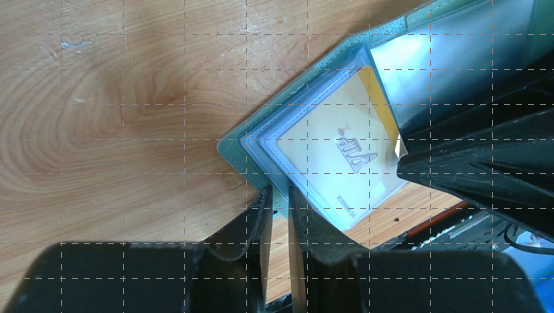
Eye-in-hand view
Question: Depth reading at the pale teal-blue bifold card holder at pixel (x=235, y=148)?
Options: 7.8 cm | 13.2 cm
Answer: 13.2 cm

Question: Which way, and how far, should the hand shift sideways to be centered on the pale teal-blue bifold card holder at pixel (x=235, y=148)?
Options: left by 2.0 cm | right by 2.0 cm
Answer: left by 2.0 cm

